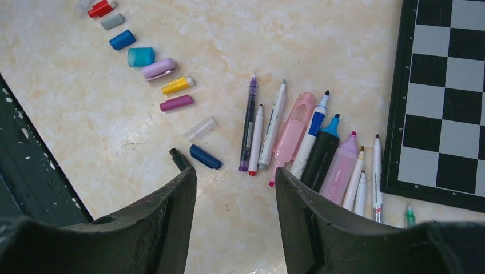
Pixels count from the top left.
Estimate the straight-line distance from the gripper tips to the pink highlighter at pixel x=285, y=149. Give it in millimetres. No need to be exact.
~141 mm
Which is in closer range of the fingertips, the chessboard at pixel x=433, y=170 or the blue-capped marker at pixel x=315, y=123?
the blue-capped marker
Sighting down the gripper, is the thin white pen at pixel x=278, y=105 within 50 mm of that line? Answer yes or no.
no
